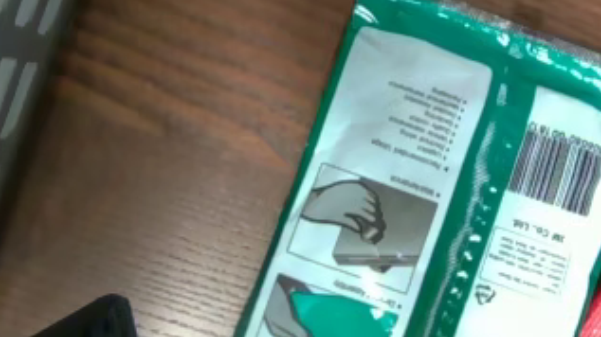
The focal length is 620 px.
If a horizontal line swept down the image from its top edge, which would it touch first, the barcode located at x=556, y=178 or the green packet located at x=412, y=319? the barcode
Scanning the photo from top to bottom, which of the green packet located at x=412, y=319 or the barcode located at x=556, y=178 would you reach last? the green packet
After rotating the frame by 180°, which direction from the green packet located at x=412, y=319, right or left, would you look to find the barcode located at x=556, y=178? left
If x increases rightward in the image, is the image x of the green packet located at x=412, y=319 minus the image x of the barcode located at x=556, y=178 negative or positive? negative
